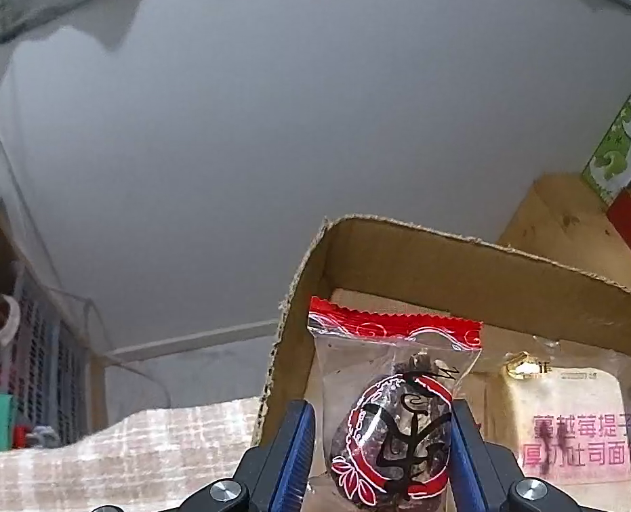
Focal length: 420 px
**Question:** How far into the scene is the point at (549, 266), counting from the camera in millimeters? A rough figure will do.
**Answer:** 214

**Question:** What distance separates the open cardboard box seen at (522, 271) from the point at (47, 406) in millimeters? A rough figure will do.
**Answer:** 733

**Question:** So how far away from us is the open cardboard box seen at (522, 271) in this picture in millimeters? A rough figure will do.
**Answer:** 221

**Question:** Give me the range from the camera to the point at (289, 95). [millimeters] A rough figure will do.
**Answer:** 532

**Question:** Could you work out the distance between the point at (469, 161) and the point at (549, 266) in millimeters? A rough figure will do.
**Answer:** 541

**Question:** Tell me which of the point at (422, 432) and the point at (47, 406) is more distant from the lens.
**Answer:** point at (47, 406)

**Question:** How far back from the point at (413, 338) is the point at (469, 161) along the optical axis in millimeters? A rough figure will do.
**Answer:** 585

